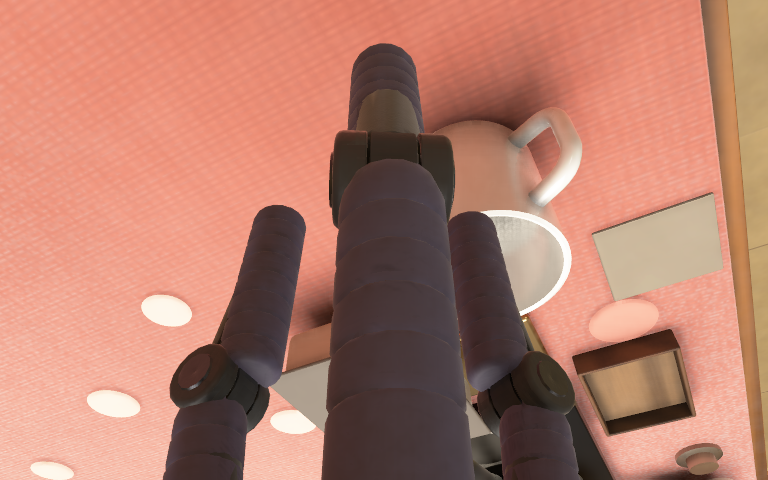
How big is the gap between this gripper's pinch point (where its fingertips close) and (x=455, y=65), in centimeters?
22.3

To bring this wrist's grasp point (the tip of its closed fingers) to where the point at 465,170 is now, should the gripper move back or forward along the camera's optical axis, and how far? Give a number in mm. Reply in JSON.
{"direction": "forward", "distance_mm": 178}

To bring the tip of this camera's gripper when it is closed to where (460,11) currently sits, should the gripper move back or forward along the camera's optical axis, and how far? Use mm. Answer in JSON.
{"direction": "forward", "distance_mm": 175}

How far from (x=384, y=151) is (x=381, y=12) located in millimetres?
260

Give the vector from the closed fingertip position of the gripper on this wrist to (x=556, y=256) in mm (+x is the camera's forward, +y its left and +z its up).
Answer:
(188, -101, -16)

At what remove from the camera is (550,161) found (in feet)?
1.226

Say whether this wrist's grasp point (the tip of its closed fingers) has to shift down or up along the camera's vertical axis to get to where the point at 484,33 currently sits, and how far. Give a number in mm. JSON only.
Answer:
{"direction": "up", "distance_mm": 110}

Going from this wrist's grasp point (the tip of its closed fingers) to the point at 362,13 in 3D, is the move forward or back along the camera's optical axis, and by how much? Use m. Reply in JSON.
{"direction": "forward", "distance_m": 0.175}

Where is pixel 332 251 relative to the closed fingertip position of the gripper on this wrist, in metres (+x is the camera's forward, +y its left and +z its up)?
(0.297, 0.038, -0.016)

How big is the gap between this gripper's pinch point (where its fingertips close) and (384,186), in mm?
65

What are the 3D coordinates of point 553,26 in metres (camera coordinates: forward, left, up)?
(0.312, -0.096, 0.120)

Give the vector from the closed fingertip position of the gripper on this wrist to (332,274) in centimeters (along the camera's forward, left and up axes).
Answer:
(31.5, 4.0, -3.5)

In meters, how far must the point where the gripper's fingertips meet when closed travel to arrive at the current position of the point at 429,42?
0.217

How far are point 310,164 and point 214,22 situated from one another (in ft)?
0.347

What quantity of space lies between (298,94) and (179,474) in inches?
10.91

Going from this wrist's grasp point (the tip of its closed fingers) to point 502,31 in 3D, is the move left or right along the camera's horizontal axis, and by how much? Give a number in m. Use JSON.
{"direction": "right", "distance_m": 0.069}

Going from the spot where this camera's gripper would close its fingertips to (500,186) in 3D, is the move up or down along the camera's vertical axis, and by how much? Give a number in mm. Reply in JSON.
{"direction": "up", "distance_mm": 22}

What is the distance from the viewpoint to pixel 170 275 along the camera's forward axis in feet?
1.459

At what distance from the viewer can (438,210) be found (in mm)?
68

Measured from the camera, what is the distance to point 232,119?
350mm
